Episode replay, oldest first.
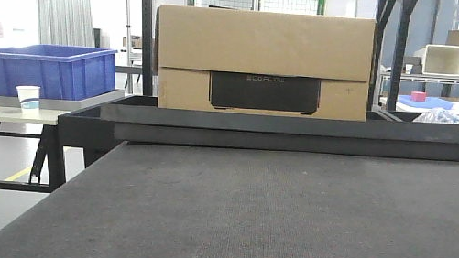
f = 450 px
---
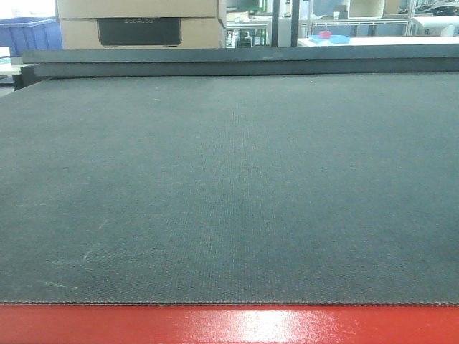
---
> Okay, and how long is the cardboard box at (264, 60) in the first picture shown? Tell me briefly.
close to 45.5 cm
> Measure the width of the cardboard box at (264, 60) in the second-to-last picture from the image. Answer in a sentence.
It's about 20.8 cm across.
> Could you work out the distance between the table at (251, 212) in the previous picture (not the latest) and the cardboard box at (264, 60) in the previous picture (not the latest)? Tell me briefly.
Around 43.7 cm, point to point.
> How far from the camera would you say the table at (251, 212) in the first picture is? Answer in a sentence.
The camera is 62.3 cm from the table at (251, 212) in the first picture.
